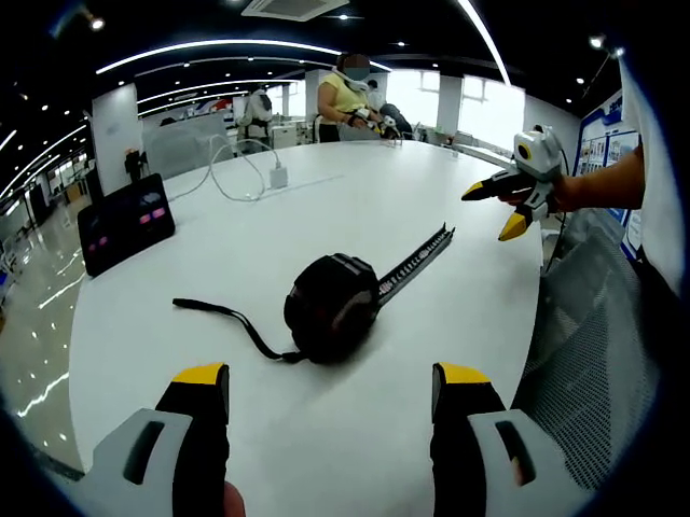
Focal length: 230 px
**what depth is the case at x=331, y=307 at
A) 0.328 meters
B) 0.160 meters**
B)

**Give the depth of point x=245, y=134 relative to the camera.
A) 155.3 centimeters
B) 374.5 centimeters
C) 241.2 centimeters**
C)

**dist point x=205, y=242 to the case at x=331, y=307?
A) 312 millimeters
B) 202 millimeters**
A)

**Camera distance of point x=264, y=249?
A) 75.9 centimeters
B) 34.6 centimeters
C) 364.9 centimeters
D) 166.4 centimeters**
B)

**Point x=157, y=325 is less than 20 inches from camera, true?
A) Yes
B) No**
A)

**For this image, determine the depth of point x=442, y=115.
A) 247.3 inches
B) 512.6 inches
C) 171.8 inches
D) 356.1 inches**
C)

